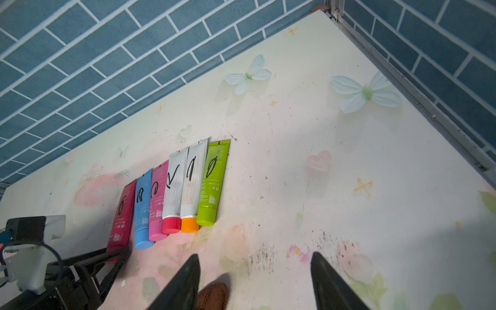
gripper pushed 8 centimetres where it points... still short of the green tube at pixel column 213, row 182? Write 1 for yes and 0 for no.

1

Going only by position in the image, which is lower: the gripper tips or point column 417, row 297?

point column 417, row 297

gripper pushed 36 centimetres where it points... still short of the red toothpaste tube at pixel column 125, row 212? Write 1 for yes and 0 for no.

0

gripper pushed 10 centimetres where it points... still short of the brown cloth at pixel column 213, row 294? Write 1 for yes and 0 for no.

0

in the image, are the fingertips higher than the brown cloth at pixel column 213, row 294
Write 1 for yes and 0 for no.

1

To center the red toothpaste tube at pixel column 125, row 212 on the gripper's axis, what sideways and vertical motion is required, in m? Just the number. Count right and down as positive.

[-0.253, 0.159]

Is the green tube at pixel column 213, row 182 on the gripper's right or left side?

left

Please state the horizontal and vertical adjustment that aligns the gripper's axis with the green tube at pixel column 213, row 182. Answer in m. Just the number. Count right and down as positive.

[-0.065, 0.082]

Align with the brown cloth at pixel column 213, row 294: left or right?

left

